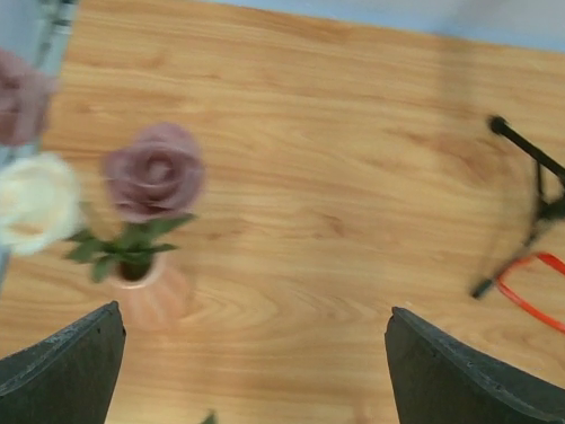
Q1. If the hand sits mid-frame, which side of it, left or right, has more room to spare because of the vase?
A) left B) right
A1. B) right

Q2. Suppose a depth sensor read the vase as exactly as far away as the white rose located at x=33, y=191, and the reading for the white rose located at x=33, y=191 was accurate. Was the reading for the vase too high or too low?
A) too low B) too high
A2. A) too low

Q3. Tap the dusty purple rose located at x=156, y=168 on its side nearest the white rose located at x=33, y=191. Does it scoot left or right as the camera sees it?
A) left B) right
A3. B) right

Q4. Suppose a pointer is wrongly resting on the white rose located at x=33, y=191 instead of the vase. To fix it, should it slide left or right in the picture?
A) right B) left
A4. A) right

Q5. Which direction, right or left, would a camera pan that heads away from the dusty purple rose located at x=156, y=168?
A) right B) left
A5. A) right

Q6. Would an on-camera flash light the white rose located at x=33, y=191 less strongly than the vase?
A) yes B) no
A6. B) no

